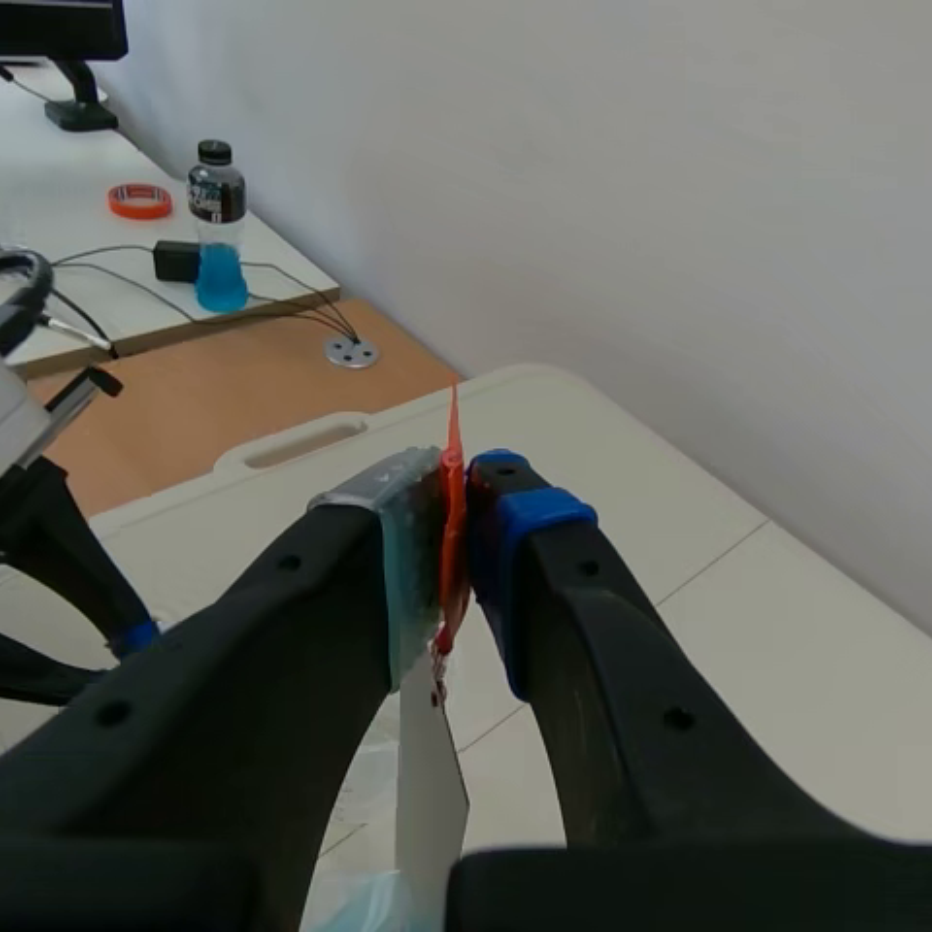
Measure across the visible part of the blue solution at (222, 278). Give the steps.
Actual size ≈ 9.1 cm
Opposite edges: (222, 245), (222, 311)
Apparent size = 311 − 245 = 66 px
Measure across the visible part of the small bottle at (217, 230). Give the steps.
Actual size ≈ 23.0 cm
Opposite edges: (216, 140), (219, 311)
Apparent size = √((219 − 216)² + (311 − 140)²) = 171 px
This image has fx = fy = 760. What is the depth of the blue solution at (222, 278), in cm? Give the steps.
Distance = focal length × actual size / apparent size = 760 × 9.1 / 66 = 104.8 cm
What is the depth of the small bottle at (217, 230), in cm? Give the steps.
Distance = focal length × actual size / apparent size = 760 × 23.0 / 171 = 102.2 cm
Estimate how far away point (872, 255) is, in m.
0.64
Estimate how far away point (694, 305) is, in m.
0.78
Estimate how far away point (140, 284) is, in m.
1.06
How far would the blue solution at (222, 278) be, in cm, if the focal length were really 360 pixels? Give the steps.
Distance = focal length × actual size / apparent size = 360 × 9.1 / 66 = 49.6 cm
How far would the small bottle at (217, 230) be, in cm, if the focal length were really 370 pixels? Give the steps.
Distance = focal length × actual size / apparent size = 370 × 23.0 / 171 = 49.8 cm
